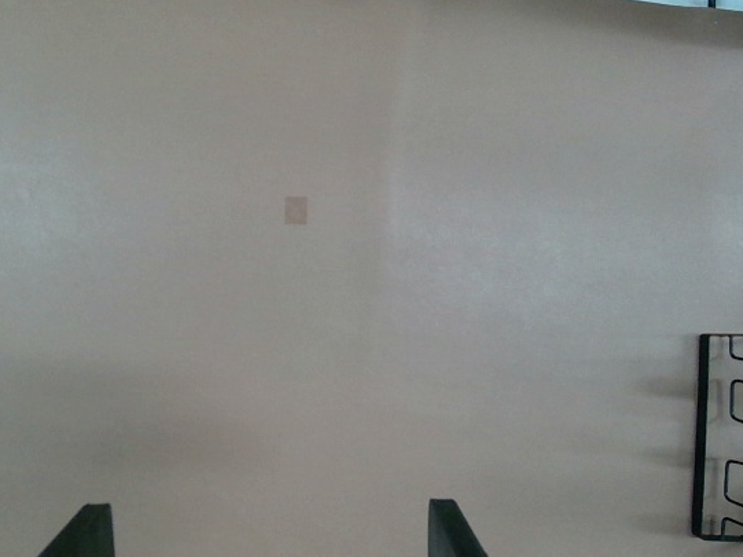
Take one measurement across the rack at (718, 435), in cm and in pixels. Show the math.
Actual size ≈ 22.5 cm
Edge pixels: (716, 334), (716, 541)
Size in pixels = 541 - 334 = 207 px
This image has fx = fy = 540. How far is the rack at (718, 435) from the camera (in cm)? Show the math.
Depth = focal length × actual size / size in pixels = 540 × 22.5 / 207 = 58.7 cm
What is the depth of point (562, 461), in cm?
58.5
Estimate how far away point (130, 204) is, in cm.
57.9
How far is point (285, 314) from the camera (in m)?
0.582
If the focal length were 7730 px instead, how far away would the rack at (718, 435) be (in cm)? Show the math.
Depth = focal length × actual size / size in pixels = 7730 × 22.5 / 207 = 840.2 cm
